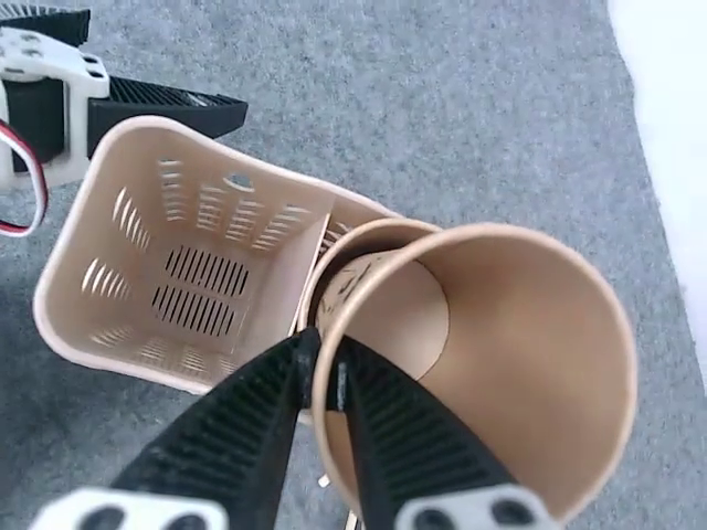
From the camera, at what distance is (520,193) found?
41.0 centimetres

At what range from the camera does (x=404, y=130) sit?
380 millimetres

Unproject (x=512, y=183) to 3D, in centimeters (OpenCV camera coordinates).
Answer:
(13.2, -6.2, 40.8)

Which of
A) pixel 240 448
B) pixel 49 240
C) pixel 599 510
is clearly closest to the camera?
pixel 240 448

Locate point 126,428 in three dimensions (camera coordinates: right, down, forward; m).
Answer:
(-0.125, 0.094, 0.283)

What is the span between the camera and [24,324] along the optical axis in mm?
276

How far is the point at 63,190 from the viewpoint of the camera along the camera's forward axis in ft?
0.961

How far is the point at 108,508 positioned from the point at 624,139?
0.500 meters

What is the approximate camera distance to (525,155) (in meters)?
0.417

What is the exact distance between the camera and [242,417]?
0.325 feet

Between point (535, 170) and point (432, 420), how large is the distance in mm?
363

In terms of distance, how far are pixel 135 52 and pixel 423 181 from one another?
0.212 m

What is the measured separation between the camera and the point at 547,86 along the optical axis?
43.6 centimetres

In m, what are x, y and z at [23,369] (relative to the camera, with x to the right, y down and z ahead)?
(-0.175, 0.059, 0.272)

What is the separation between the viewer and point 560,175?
428 millimetres

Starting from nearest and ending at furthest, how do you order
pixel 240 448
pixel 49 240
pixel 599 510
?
pixel 240 448 → pixel 49 240 → pixel 599 510

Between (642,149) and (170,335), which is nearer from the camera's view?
(170,335)

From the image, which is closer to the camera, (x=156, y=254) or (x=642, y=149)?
(x=156, y=254)

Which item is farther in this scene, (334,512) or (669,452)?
(669,452)

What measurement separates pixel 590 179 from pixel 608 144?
4.1cm

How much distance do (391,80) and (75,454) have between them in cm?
32.1

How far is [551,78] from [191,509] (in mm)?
458

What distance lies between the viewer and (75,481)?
27.2 cm
